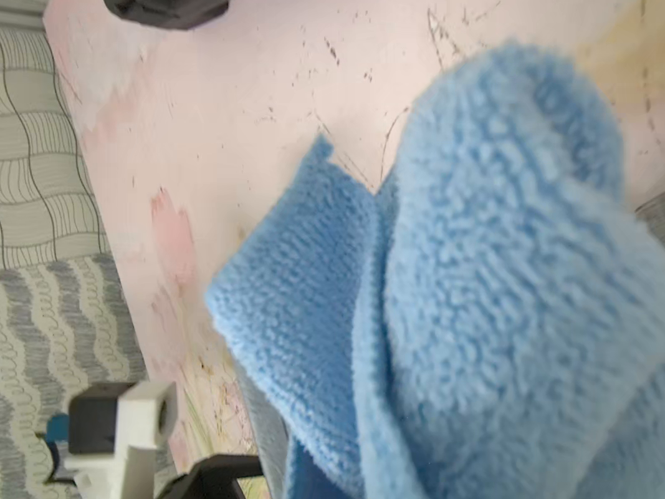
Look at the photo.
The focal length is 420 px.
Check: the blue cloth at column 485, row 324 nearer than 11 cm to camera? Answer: yes
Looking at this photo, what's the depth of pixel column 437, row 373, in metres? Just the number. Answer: 0.058
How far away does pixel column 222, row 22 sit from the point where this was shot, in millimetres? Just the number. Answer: 370
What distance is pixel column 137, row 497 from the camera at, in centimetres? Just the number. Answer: 28.0
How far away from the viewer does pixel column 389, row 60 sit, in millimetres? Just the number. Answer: 245
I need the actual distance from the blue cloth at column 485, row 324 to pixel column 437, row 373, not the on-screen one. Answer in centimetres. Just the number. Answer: 1.0
